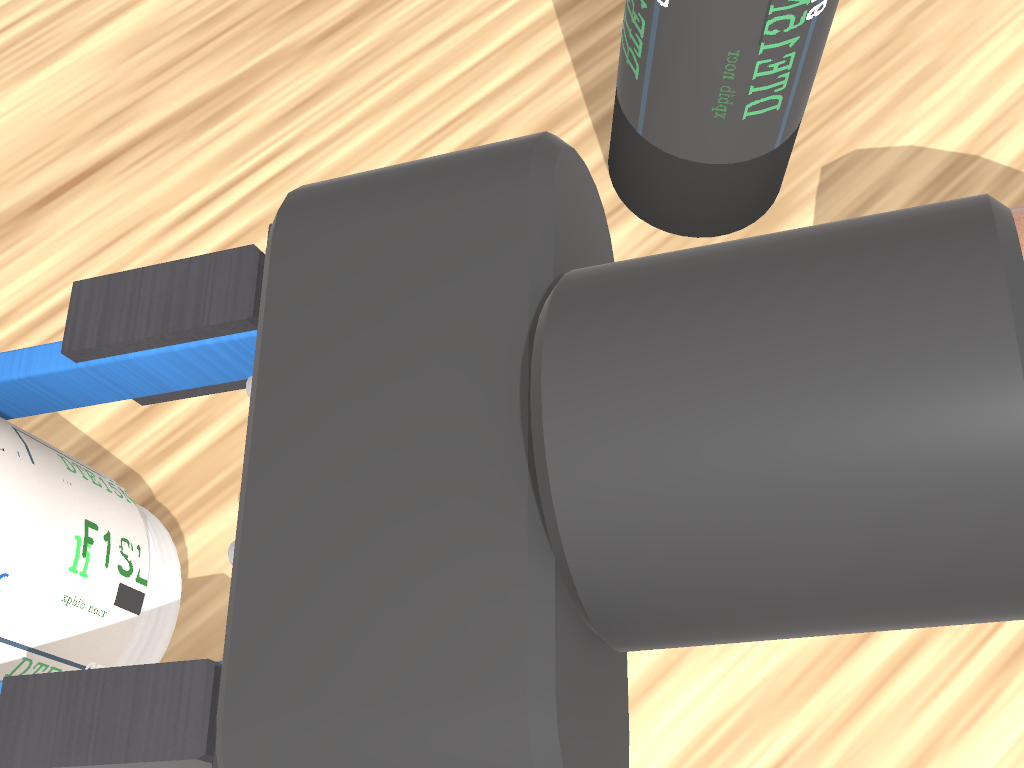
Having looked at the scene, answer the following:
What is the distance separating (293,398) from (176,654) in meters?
0.153

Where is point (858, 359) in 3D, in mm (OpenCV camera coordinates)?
(52, -4, 194)

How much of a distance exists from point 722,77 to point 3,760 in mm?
249

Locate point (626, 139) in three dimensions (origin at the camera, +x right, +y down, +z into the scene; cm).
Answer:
(3.6, -7.8, 41.2)

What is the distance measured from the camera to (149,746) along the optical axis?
0.771ft

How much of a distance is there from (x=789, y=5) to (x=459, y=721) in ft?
0.715

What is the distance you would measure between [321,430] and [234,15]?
287 millimetres

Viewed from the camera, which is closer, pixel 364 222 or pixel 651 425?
pixel 651 425

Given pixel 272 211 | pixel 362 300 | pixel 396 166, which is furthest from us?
pixel 272 211

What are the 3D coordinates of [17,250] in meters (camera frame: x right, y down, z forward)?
(-0.163, -0.044, 0.429)

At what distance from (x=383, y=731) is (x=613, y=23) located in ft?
1.085

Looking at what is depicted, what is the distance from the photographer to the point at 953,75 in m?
0.465

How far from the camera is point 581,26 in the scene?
47.5cm

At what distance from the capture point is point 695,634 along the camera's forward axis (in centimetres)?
21.9

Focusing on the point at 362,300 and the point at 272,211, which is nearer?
the point at 362,300

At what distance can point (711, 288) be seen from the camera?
210 millimetres

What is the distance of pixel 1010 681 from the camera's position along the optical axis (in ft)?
1.193

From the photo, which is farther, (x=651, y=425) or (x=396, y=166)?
(x=396, y=166)

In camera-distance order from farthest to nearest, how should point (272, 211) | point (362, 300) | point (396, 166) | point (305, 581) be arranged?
point (272, 211) > point (396, 166) > point (362, 300) > point (305, 581)

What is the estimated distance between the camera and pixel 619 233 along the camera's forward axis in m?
0.433

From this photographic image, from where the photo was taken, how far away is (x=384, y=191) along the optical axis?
25.7cm

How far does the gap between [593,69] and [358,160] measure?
9.2cm

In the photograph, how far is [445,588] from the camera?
216mm
